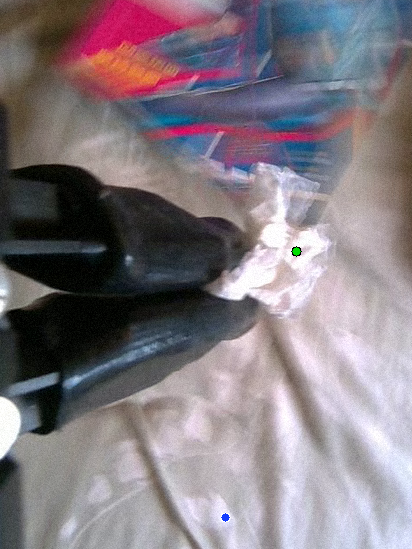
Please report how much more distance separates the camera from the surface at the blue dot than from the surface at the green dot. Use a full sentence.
Seen from the camera, the surface at the blue dot lies further off than the surface at the green dot by about 14.6 cm.
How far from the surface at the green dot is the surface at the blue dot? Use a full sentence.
The surface at the blue dot and the surface at the green dot sit about 22.0 cm from each other.
